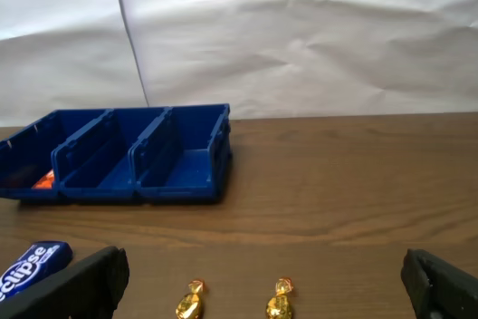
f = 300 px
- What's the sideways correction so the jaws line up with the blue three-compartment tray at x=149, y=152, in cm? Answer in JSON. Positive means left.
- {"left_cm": 16.2}
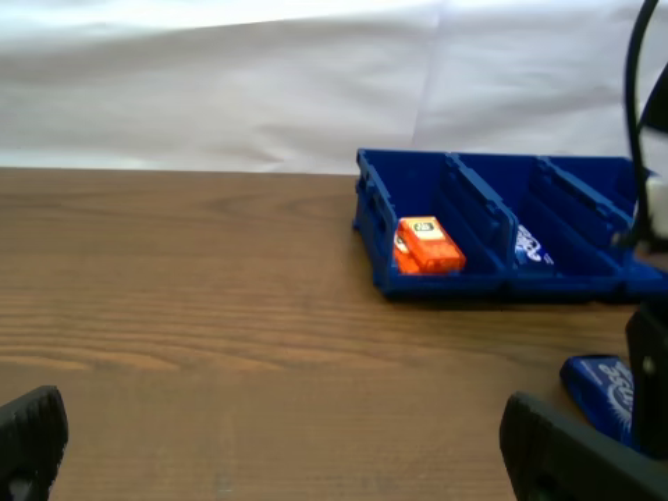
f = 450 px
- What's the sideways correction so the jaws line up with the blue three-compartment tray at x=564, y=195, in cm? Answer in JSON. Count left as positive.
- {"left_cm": -25.6}
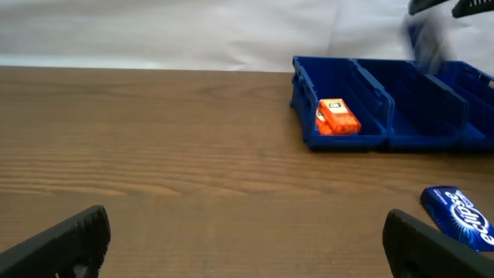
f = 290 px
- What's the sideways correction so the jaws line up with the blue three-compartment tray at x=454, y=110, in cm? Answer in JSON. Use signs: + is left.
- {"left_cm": -26.5}
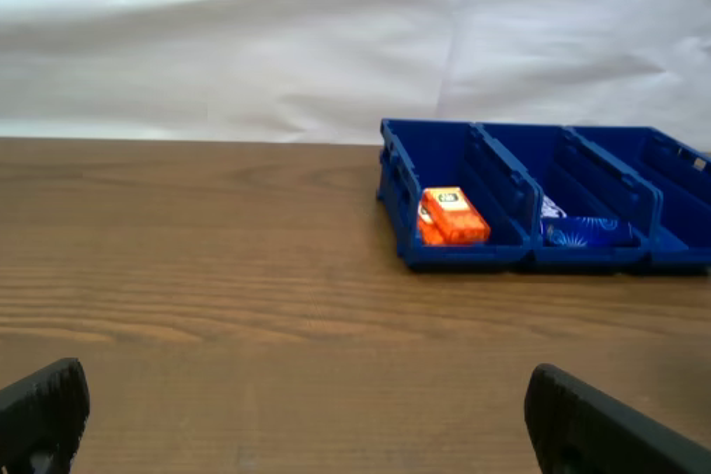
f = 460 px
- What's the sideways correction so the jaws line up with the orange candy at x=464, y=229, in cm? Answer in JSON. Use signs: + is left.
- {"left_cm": -12.1}
